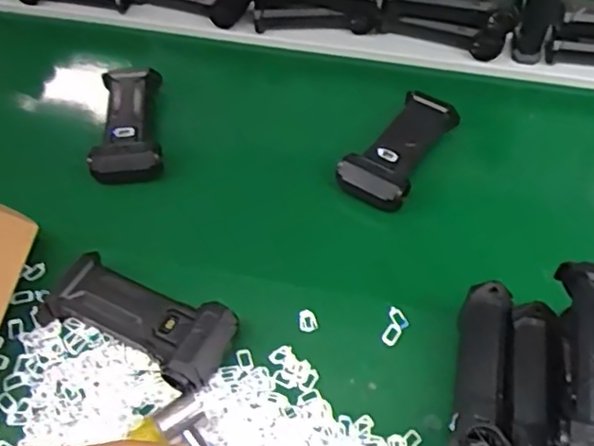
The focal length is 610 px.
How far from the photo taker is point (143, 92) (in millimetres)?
741

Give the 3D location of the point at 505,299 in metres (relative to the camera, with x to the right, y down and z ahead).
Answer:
(0.165, 0.060, 0.487)

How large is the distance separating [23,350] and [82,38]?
0.523 m

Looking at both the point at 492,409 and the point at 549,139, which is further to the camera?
the point at 549,139

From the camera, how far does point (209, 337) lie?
0.494 m

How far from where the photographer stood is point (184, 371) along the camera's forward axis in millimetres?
480

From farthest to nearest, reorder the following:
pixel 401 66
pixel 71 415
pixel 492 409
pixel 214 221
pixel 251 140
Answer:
pixel 214 221
pixel 251 140
pixel 401 66
pixel 71 415
pixel 492 409

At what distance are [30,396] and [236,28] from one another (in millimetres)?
529

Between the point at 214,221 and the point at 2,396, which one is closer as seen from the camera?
the point at 2,396

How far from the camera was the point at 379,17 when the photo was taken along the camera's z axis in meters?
0.761

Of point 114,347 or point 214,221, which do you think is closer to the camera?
point 114,347

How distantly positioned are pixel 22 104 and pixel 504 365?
87.3 centimetres

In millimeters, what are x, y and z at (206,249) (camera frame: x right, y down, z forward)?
(-178, 53, 1208)

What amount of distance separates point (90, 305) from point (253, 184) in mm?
615

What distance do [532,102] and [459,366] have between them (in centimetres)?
45.6

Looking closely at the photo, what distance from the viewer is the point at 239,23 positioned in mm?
818

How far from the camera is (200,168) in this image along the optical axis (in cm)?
108.8

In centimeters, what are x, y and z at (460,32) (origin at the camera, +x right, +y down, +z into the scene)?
(20.6, -24.1, 77.6)

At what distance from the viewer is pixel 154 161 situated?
0.650m

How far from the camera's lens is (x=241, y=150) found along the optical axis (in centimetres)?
105.6

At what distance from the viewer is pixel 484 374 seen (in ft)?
1.525

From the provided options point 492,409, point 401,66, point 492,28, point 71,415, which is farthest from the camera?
point 401,66

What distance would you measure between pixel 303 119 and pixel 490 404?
60.3 cm
